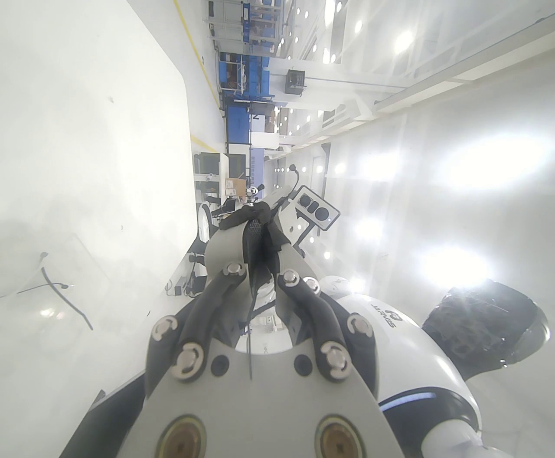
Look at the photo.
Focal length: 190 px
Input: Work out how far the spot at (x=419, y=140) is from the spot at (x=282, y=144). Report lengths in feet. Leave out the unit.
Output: 12.1
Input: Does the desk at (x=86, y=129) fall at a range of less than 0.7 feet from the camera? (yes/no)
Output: no
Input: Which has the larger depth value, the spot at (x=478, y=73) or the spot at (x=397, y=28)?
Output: spot at (x=397, y=28)
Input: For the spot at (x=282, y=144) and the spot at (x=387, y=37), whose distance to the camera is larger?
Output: spot at (x=282, y=144)
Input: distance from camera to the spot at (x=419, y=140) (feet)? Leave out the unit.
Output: 12.4
